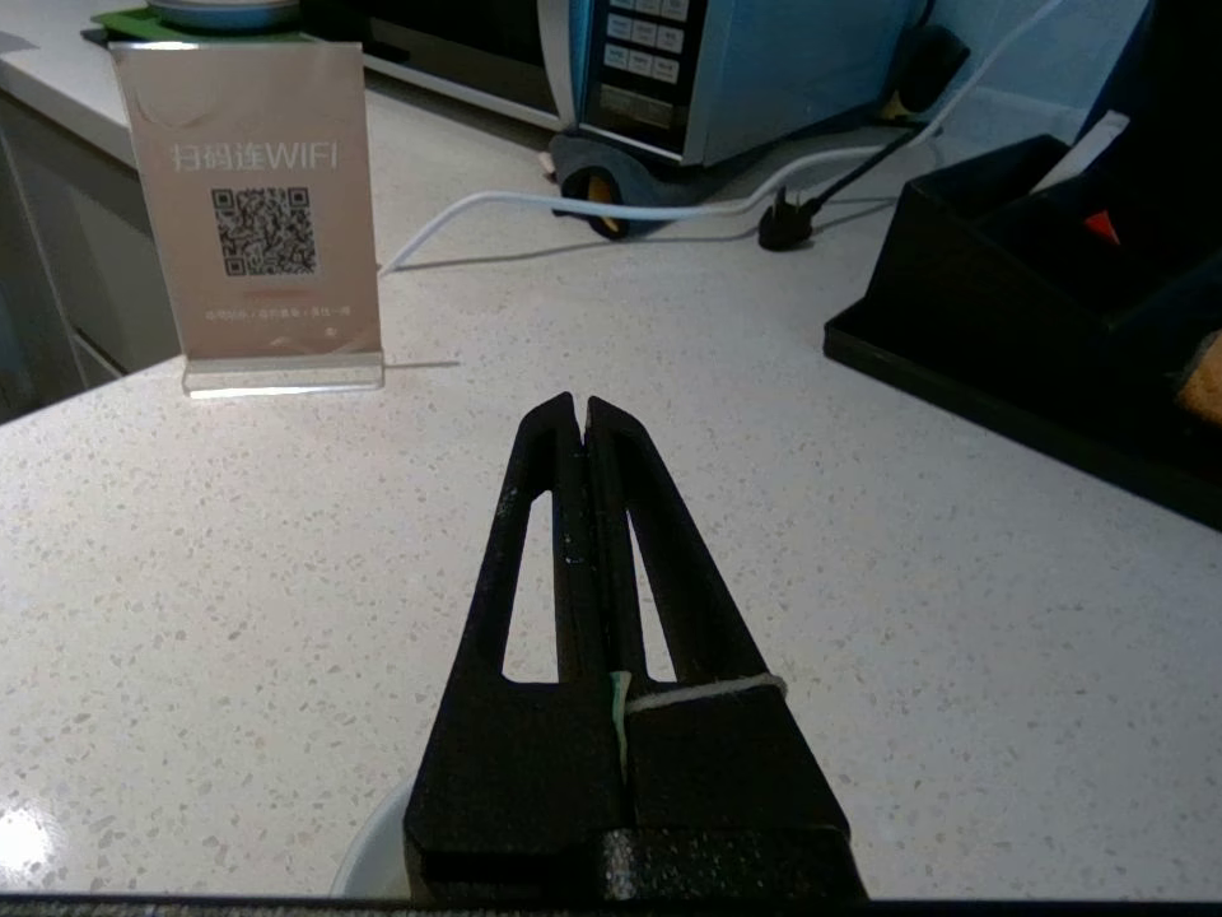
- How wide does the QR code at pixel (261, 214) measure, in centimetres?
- About 4.3 cm across.
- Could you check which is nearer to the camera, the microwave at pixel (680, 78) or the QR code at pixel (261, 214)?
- It looks like the QR code is nearer.
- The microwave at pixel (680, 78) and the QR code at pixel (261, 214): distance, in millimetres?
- It comes to 329 mm.
